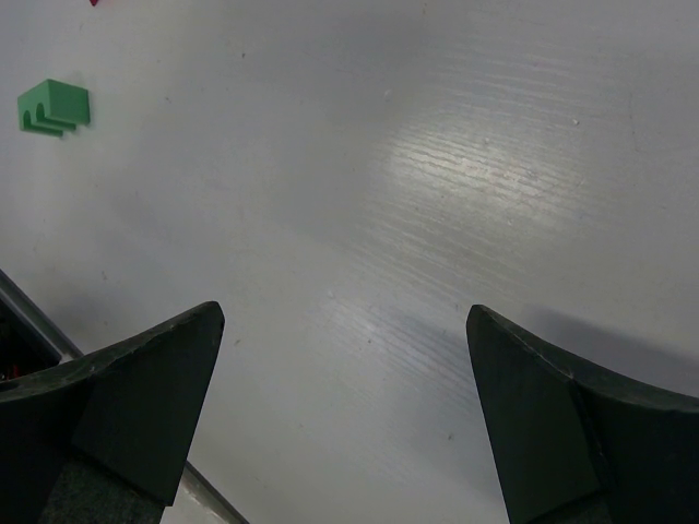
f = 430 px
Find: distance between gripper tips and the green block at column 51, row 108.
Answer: 33.4cm
